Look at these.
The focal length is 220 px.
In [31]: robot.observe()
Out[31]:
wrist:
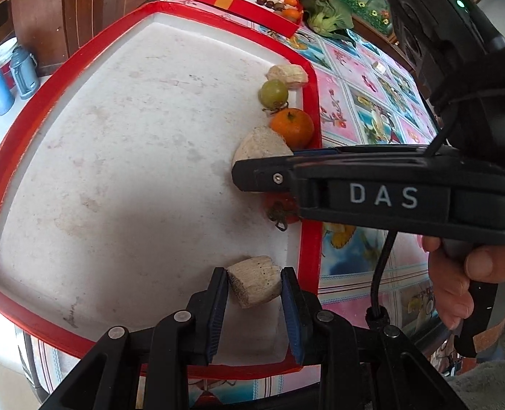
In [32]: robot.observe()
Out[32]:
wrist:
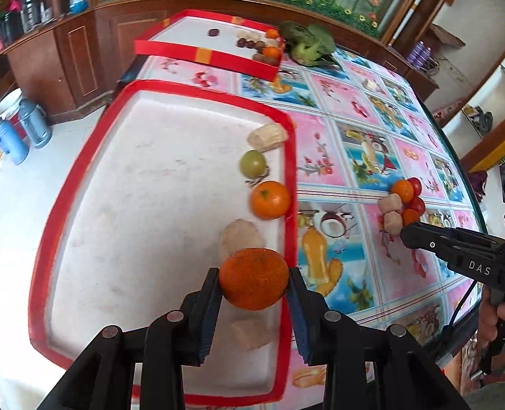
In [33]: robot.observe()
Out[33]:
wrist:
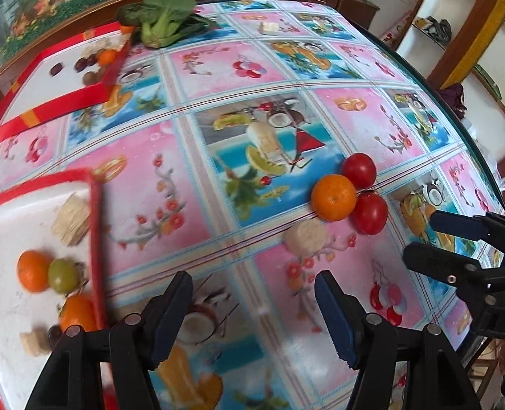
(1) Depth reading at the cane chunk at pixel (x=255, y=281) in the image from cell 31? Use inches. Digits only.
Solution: 4.2
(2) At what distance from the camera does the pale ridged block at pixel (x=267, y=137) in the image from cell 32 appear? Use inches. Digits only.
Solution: 9.2
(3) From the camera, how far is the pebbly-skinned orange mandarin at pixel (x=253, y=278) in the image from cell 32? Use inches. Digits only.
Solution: 3.9
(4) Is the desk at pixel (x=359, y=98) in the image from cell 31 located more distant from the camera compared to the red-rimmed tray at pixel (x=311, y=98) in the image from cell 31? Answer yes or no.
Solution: Yes.
